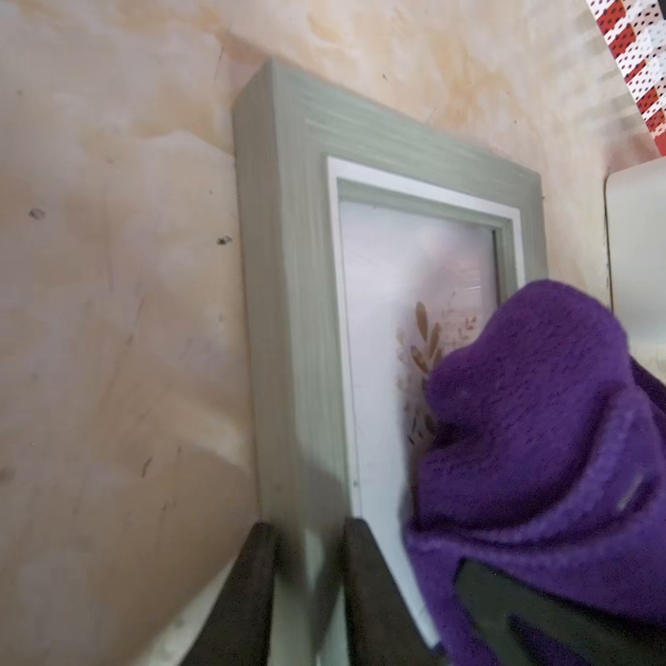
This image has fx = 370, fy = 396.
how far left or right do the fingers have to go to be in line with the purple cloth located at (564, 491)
Maybe 68 mm right.
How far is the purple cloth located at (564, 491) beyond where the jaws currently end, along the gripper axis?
6 mm along the approach axis.
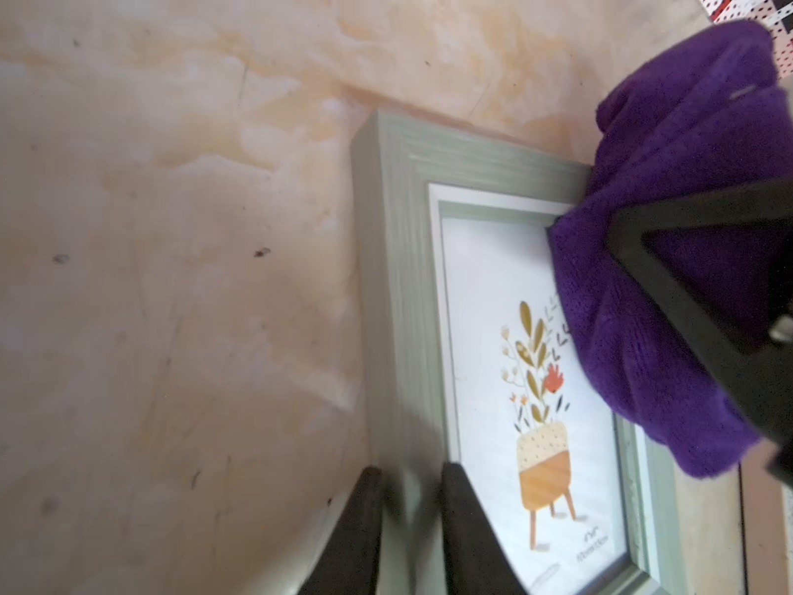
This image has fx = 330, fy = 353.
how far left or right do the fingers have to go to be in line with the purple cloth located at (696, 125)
Maybe 95 mm right.
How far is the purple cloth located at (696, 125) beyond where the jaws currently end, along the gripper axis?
58 mm along the approach axis.
